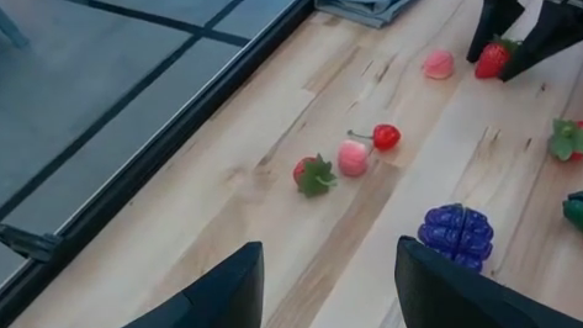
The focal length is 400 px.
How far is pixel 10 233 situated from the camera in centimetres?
36.2

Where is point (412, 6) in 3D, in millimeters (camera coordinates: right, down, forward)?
(154, -200, 522)

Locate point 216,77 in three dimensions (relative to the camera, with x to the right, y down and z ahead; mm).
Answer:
(-89, -102, 479)

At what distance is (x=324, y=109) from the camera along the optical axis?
43.2 cm

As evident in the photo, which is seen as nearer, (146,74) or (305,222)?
(305,222)

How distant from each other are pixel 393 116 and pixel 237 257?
0.34 m

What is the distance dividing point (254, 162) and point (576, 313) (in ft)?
0.94

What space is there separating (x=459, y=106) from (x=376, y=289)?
0.21m

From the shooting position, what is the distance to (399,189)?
0.35m

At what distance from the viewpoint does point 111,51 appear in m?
2.32

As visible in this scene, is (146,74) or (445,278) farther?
(146,74)

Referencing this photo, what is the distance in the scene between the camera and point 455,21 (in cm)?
48.4

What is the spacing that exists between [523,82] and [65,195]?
1.72 meters

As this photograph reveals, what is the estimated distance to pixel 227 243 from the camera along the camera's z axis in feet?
1.14

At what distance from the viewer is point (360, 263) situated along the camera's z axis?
12.29 inches

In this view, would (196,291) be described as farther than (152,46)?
No

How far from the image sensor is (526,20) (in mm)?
463

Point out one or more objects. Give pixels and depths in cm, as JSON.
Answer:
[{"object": "red strawberry", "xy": [493, 57], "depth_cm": 39.8}]
